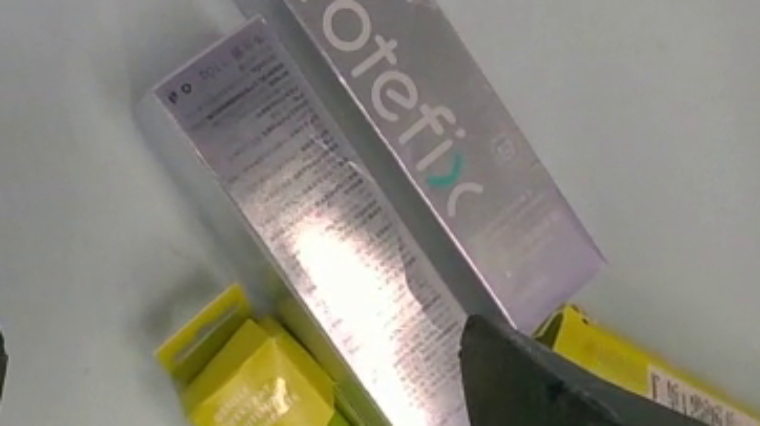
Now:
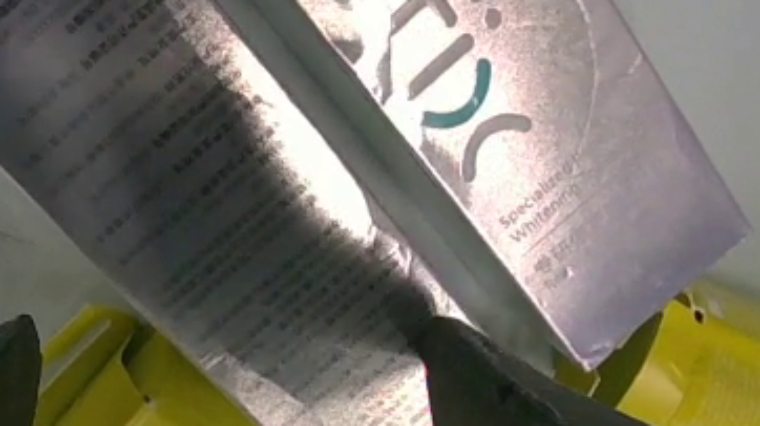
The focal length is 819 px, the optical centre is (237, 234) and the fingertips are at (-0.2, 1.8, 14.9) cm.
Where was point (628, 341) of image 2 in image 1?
[545, 327]
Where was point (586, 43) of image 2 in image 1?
[510, 150]
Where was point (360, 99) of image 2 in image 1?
[395, 168]
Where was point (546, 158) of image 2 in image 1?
[492, 209]
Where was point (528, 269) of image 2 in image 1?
[485, 271]
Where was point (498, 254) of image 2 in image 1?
[469, 260]
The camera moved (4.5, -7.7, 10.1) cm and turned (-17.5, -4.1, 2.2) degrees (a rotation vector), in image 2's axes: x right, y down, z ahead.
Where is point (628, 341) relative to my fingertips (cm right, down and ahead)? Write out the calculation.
Match in image 1: (545, 327)
Lens distortion: small
With the camera's turn undone = (545, 327) rotated by (17.5, 4.1, -2.2) degrees = (618, 60)
Parallax in y = 60 - 341 = -281 px
Pixels from centre = 60 - 234 = -174 px
Depth = (focal length × move down - pixels from centre × move ahead) / parallax = (819 × (-7.7) - (-174) × 10.1) / (-281) = (-6306.3 - (-1757.4)) / (-281) = -4548.9 / (-281) = 16.2 cm
Right of the camera = (x - centre x) × depth / focal length = (628 - 237) × 16.2 / 819 = 7.7 cm
Down from the camera = (y - centre y) × depth / focal length = (341 - 234) × 16.2 / 819 = 2.1 cm
Offset = (right, down, depth) - fingertips = (7.7, 2.1, 16.2) - (-0.2, 1.8, 14.9) = (7.9, 0.3, 1.3) cm
Would closing now pinch that exact spot? no
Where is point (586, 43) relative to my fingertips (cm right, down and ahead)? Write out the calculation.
Match in image 1: (510, 150)
Lens distortion: small
With the camera's turn undone = (510, 150) rotated by (17.5, 4.1, -2.2) degrees = (595, -140)
Parallax in y = -140 - 43 = -183 px
Pixels from centre = -140 - 234 = -374 px
Depth = (focal length × move down - pixels from centre × move ahead) / parallax = (819 × (-7.7) - (-374) × 10.1) / (-183) = (-6306.3 - (-3777.4)) / (-183) = -2528.9 / (-183) = 13.8 cm
Right of the camera = (x - centre x) × depth / focal length = (586 - 237) × 13.8 / 819 = 5.9 cm
Down from the camera = (y - centre y) × depth / focal length = (43 - 234) × 13.8 / 819 = -3.2 cm
Offset = (right, down, depth) - fingertips = (5.9, -3.2, 13.8) - (-0.2, 1.8, 14.9) = (6.1, -5.0, -1.1) cm
Would closing now pinch that exact spot? no
